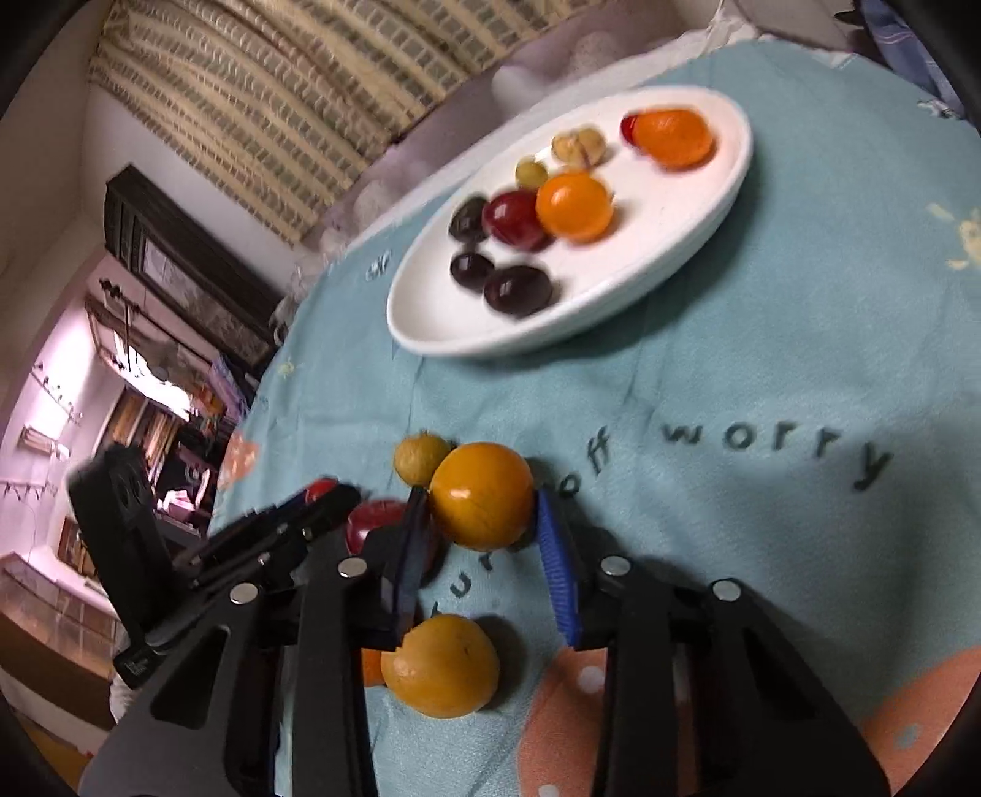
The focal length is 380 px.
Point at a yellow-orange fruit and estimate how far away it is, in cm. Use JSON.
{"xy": [482, 495], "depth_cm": 11.3}
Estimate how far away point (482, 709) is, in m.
0.10
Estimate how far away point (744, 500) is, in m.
0.08
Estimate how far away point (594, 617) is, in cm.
6.5
